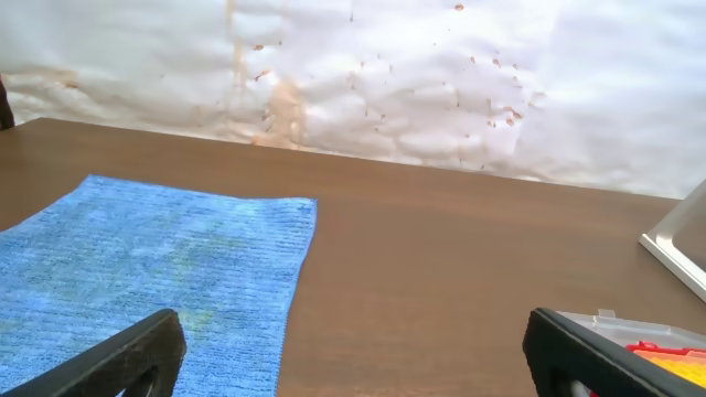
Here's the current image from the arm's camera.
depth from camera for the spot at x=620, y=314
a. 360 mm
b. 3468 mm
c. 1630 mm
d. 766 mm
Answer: a
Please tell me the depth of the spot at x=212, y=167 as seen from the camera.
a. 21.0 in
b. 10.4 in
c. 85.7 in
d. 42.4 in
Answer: a
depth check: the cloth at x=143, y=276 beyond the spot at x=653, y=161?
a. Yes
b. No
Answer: b
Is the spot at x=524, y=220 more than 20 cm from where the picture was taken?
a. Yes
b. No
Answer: a
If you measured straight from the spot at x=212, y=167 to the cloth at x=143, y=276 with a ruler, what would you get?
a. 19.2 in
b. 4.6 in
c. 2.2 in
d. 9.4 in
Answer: d
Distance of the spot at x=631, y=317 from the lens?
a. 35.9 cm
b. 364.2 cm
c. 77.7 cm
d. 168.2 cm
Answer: a
